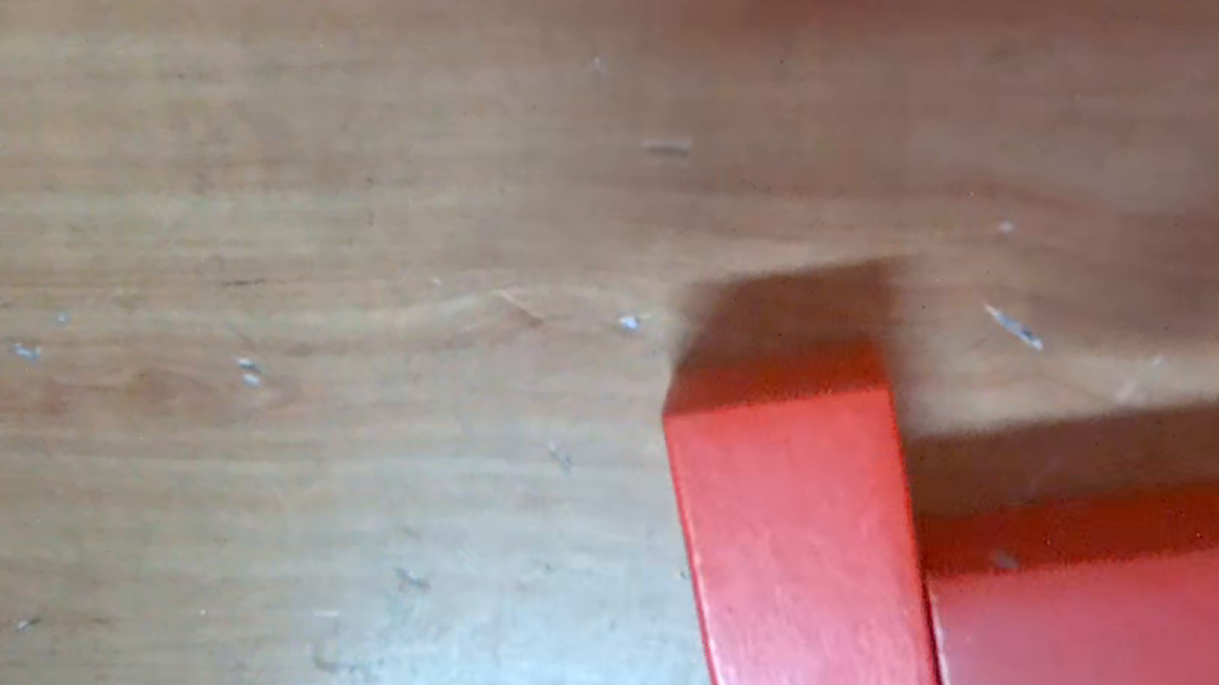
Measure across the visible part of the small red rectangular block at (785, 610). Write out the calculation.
Physical size: about 2.9 cm
Opposite edges: (701, 625), (923, 587)
Size in the image = sqrt((923 - 701)^2 + (625 - 587)^2) = 225 px
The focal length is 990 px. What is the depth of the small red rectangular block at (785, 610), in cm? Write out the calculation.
Depth = focal length * physical size / size in the image = 990 * 2.9 / 225 = 12.8 cm
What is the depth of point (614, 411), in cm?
14.7
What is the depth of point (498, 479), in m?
0.152
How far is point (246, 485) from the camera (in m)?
0.159
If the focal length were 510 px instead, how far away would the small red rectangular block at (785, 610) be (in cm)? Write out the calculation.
Depth = focal length * physical size / size in the image = 510 * 2.9 / 225 = 6.6 cm
